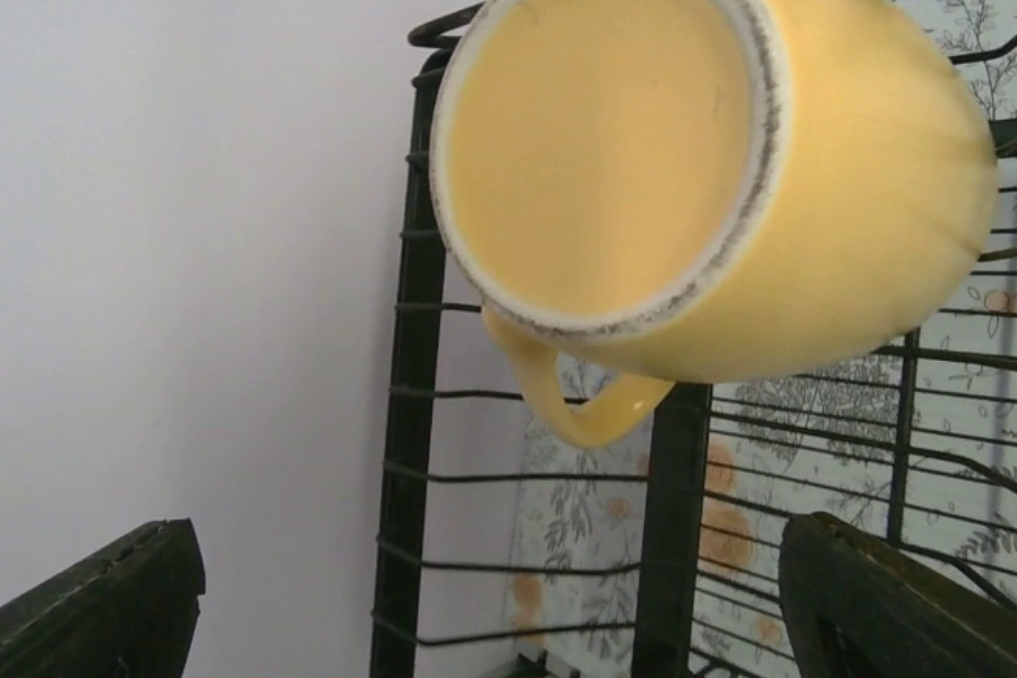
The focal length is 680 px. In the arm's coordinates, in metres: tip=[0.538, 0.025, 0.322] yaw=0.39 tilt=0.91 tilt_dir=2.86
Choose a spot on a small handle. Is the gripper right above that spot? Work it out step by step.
Small handle: pixel (627, 408)
Going straight down, the gripper lands at: (962, 421)
Error right in the image ≈ -0.026 m
Error up in the image ≈ 0.016 m
Image right, in the arm's axes = (cos(yaw), sin(yaw)) = (cos(0.39), sin(0.39)) = (0.925, 0.380)
Image up, in the arm's axes = (-sin(yaw), cos(yaw)) = (-0.380, 0.925)
Move = error right * image right + error up * image up = -0.026 * (0.925, 0.380) + 0.016 * (-0.380, 0.925) = (-0.030, 0.005) m
New position = tip + move = (0.538, 0.025) + (-0.030, 0.005) = (0.508, 0.030) m
Distance to move = sqrt((-0.030)^2 + 0.005^2) = 0.030 m
Lined up (within 0.02 m)? 0.030 >= 0.02, so no
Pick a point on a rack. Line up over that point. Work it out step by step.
Rack: pixel (411, 411)
Going straight down, the gripper lands at: (962, 421)
Error right in the image ≈ -0.097 m
Error up in the image ≈ 0.013 m
Image right, in the arm's axes = (cos(yaw), sin(yaw)) = (cos(0.39), sin(0.39)) = (0.925, 0.380)
Image up, in the arm's axes = (-sin(yaw), cos(yaw)) = (-0.380, 0.925)
Move = error right * image right + error up * image up = -0.097 * (0.925, 0.380) + 0.013 * (-0.380, 0.925) = (-0.095, -0.025) m
New position = tip + move = (0.538, 0.025) + (-0.095, -0.025) = (0.443, 0.000) m
Distance to move = sqrt((-0.095)^2 + (-0.025)^2) = 0.098 m
Lined up before moving (within 0.02 m)? 0.098 >= 0.02, so no
